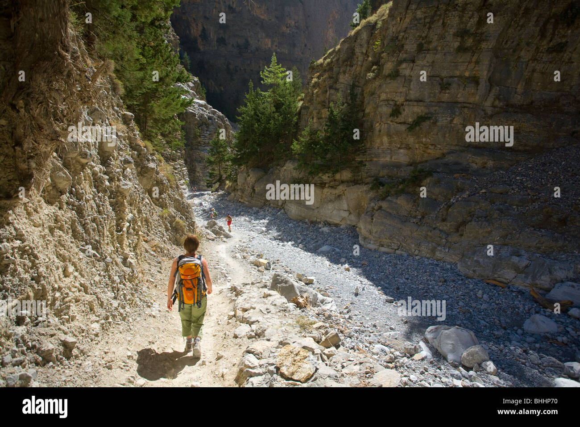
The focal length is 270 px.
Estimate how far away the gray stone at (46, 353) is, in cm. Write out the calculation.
Endpoints: (46, 342), (46, 361)
True span ~ 23.6 cm
Span in pixels = 361 - 342 = 19 px
Distance from the camera = focal length * true span / span in pixels = 270 * 23.6 / 19 = 335.4 cm
